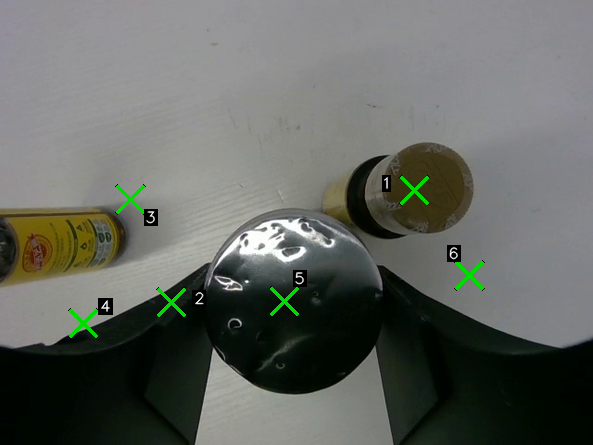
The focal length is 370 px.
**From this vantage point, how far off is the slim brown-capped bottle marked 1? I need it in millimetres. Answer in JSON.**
{"value_mm": 108}

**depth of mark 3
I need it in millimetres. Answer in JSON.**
{"value_mm": 258}

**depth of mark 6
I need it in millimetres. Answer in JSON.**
{"value_mm": 258}

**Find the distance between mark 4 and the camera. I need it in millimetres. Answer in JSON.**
{"value_mm": 258}

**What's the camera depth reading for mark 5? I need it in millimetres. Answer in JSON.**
{"value_mm": 111}

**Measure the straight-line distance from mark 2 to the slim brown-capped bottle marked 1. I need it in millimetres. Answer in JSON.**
{"value_mm": 77}

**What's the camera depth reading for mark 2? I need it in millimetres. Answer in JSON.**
{"value_mm": 102}

